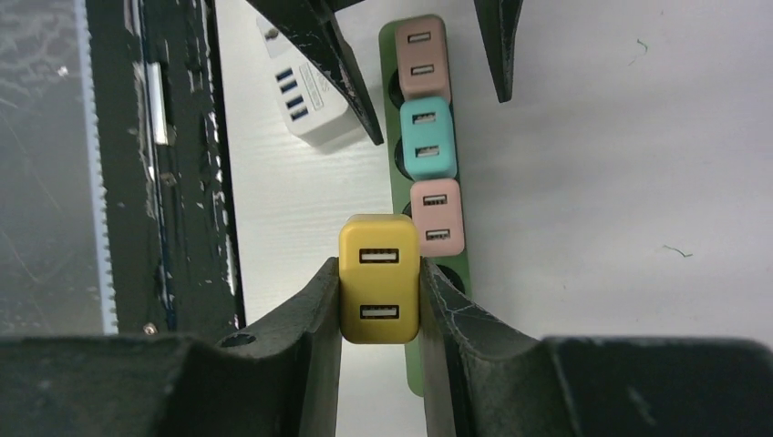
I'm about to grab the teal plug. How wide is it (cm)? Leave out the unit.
2.7
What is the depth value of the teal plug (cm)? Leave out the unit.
20.7
